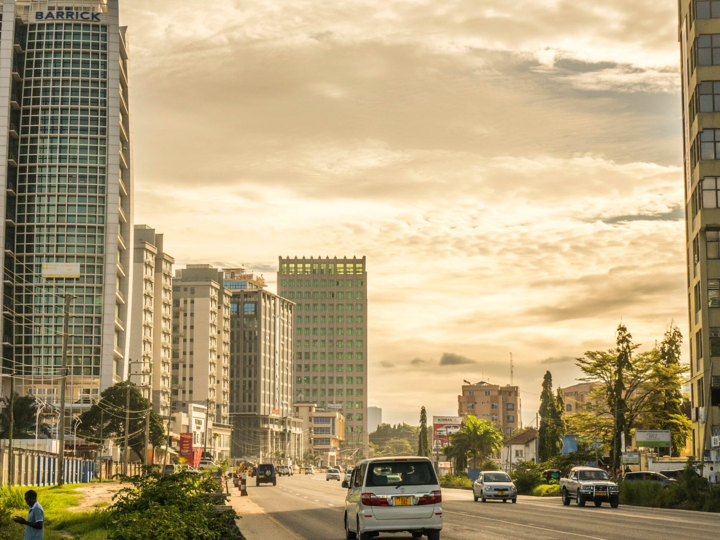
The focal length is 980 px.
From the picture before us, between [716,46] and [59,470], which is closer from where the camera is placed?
[59,470]

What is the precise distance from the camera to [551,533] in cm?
2619

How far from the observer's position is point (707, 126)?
78.6 m

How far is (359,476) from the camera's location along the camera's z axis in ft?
79.1

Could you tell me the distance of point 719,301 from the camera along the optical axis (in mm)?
79017

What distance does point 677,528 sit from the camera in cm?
2866

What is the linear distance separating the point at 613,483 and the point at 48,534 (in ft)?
90.9

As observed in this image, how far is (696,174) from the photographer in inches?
3162

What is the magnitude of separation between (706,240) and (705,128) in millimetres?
8876

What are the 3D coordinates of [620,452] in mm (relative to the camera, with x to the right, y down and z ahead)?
(20432, 14344, 77701)

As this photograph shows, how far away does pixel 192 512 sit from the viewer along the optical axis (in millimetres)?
18812

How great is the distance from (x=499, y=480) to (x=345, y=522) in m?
29.6

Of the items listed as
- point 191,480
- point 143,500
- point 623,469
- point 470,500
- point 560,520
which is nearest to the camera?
point 143,500

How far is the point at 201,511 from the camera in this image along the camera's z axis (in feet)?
62.9

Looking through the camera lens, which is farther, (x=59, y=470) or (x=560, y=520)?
(x=59, y=470)

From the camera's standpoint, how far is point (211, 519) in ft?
65.2

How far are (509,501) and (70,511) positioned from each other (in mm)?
26772

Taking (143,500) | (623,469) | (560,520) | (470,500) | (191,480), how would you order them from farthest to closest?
1. (623,469)
2. (470,500)
3. (560,520)
4. (191,480)
5. (143,500)

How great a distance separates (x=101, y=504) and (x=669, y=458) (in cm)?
5466

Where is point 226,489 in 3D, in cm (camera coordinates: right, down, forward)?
(-819, 1343, 6010)

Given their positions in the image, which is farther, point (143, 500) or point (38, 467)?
point (38, 467)

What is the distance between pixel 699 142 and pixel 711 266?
32.7 feet

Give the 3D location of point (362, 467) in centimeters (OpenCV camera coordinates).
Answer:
(5, 478, 2386)
